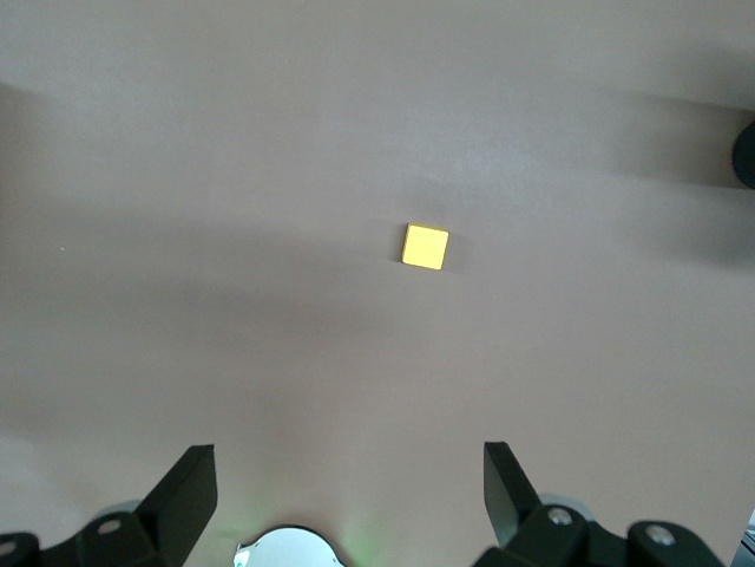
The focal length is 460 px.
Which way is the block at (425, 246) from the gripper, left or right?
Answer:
right
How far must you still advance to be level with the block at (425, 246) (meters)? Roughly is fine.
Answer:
0.42
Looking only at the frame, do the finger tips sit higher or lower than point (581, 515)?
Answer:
higher
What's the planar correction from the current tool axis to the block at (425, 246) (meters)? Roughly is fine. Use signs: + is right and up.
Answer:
0.07, 0.06
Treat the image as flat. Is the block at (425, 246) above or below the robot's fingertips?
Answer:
above
